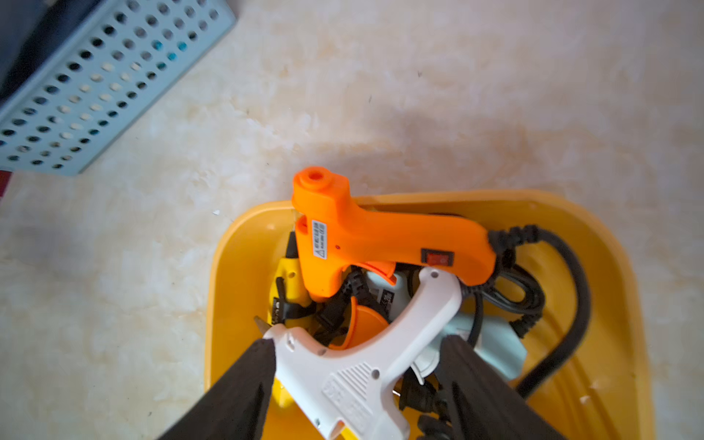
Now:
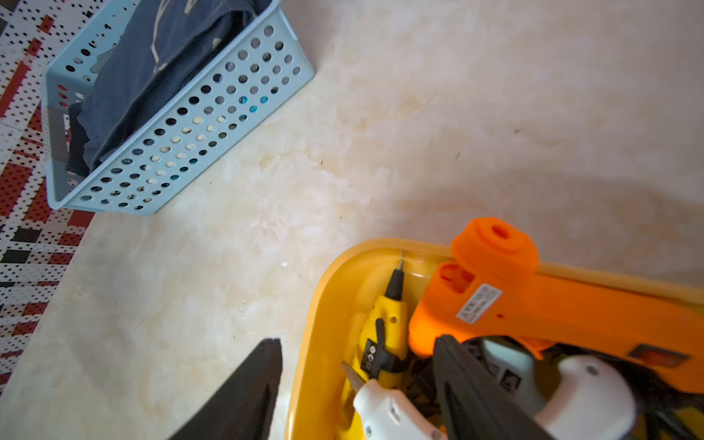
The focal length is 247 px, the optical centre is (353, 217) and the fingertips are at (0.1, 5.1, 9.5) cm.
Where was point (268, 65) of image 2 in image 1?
[179, 7]
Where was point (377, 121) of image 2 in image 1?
[299, 68]
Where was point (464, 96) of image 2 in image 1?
[376, 41]
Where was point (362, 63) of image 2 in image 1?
[283, 9]
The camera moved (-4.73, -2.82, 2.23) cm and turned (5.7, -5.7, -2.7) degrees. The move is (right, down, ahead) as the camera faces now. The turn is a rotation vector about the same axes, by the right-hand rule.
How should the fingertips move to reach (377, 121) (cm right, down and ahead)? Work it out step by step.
In image 1: (299, 68)
Lens distortion: small
Without the rotation = (299, 68) rotated by (-5.7, 5.7, 2.7) degrees = (332, 100)
Parallax in x = 332 − 377 = -45 px
Pixels from centre = 332 − 353 = -21 px
Depth = (focal length × move right − pixels from centre × move ahead) / parallax = (247 × (-4.73) − (-21) × 2.23) / (-45) = (-1168.31 − (-46.83)) / (-45) = -1121.48 / (-45) = 24.9 cm
Right of the camera ≈ 2.5 cm
Down from the camera ≈ -9.0 cm
From the fingertips = (right, down, depth) − fingertips = (2.5, -9.0, 24.9) − (0.1, 5.1, 9.5) = (2.4, -14.1, 15.4) cm
If I closed now, would that point be between the fingertips? no
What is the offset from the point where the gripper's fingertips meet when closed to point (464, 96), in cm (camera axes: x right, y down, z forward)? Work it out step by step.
In image 1: (376, 41)
Lens distortion: small
Without the rotation = (376, 41) rotated by (-5.7, 5.7, 2.7) degrees = (406, 75)
Parallax in x = 406 − 464 = -58 px
Pixels from centre = 406 − 353 = 53 px
Depth = (focal length × move right − pixels from centre × move ahead) / parallax = (247 × (-4.73) − 53 × 2.23) / (-58) = (-1168.31 − 118.19) / (-58) = -1286.5 / (-58) = 22.2 cm
Right of the camera ≈ 10.0 cm
Down from the camera ≈ -10.1 cm
From the fingertips = (right, down, depth) − fingertips = (10.0, -10.1, 22.2) − (0.1, 5.1, 9.5) = (9.9, -15.2, 12.7) cm
If I closed now, would that point be between the fingertips? no
